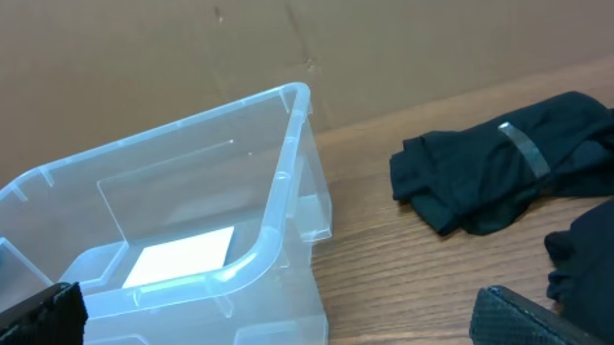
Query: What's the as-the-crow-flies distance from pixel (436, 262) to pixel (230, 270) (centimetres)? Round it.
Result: 21
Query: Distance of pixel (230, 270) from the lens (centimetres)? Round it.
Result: 20
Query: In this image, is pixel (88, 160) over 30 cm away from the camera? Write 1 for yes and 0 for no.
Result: 1
